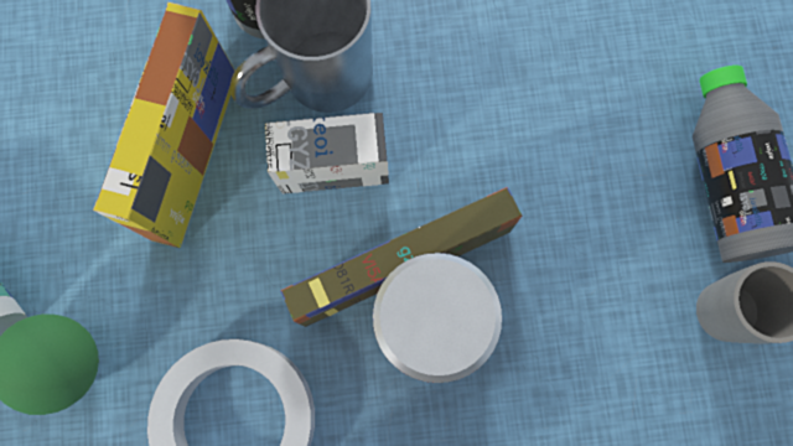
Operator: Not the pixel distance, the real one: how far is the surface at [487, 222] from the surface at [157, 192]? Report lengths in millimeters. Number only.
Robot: 216
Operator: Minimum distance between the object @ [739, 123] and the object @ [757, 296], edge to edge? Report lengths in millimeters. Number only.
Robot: 9
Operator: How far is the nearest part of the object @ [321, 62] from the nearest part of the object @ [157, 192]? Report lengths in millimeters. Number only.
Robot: 20
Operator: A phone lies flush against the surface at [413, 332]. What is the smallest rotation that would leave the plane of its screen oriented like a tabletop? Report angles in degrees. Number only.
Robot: 0
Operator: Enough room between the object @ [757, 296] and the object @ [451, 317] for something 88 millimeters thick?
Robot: yep
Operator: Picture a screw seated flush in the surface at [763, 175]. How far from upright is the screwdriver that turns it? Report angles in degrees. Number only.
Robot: 8
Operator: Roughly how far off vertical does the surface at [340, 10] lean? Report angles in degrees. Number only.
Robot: 2
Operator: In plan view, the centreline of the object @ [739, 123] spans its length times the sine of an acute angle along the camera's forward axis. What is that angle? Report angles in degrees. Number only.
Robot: 82
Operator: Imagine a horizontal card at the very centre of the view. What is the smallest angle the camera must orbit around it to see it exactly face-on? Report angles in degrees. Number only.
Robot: 12
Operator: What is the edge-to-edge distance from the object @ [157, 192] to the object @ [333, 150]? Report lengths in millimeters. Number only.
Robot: 50
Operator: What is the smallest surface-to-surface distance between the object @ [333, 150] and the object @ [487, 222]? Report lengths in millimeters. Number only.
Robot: 50
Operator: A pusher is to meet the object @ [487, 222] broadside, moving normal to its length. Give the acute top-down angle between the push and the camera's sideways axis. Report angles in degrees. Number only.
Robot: 68
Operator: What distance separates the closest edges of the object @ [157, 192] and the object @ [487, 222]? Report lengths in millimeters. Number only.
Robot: 93
